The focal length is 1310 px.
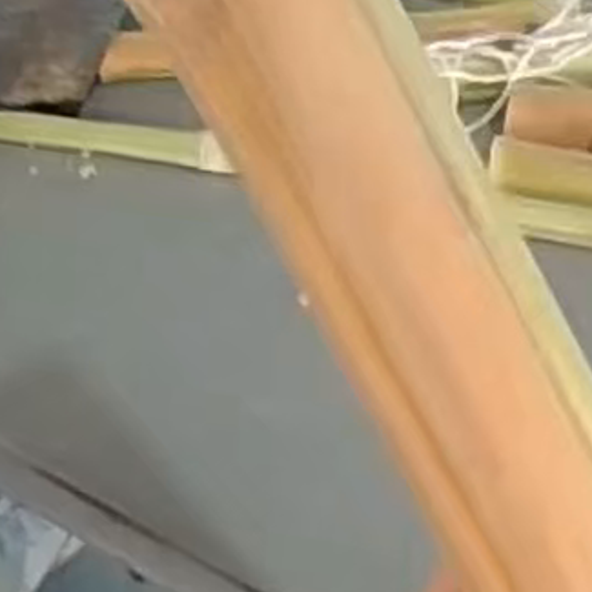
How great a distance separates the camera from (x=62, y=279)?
19.58 inches

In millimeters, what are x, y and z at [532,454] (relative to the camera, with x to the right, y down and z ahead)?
(34, 23, 191)

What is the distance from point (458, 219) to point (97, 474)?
0.264 metres

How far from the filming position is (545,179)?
522 mm

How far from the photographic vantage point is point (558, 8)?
600 mm

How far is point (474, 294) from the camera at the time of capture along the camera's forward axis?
0.625 feet

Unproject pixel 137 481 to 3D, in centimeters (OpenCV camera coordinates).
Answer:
(-5.2, 6.1, 42.9)

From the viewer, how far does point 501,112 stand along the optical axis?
563 mm

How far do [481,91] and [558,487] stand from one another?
40.4cm

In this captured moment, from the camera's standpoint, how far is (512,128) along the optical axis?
55.3 centimetres

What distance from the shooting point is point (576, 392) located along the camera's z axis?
195 mm

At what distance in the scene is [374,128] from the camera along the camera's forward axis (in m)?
0.190

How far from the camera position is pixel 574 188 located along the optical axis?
51.9cm

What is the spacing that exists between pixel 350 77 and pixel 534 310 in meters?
0.043

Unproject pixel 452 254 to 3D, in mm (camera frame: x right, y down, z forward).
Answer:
(22, -6, 190)
